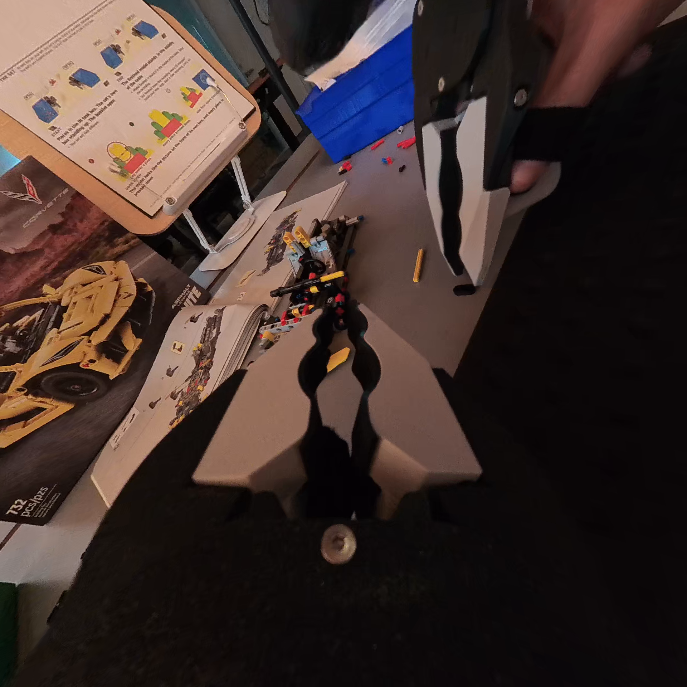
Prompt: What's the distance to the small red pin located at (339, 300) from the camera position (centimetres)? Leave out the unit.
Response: 14.4

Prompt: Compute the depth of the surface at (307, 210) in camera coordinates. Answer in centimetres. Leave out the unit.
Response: 48.5

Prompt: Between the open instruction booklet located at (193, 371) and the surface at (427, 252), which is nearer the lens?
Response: surface at (427, 252)

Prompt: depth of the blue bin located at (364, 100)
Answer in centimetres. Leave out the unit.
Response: 44.8

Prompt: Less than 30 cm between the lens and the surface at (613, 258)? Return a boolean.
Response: true

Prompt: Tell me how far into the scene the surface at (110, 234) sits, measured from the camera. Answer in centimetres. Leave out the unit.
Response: 40.5

